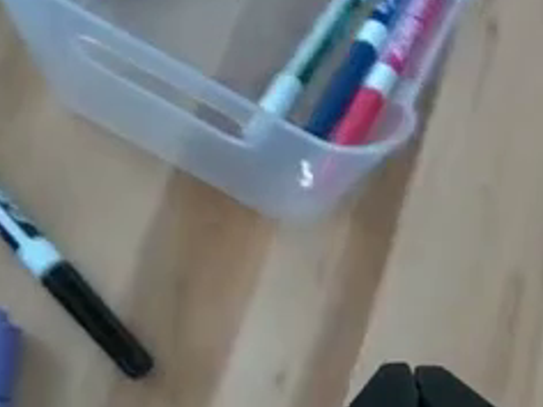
How long would a straight line from the point at (143, 371) to the black-and-white marker at (10, 231) be, in centimeters? Leave out the unit. 6.4
Please report the distance between the lens and the black-and-white marker at (10, 231). [centimeters] Leave out the unit. 25.7
How far is the point at (242, 175) located from the point at (505, 205), in centimeters? Leave out the unit. 11.2
Estimate the camera's range to the point at (392, 67). [centimeters] Leave out the unit. 29.9
What is the Euclidean distance between the point at (286, 63) and the point at (366, 304), in centimeters? Leave out the unit. 10.4
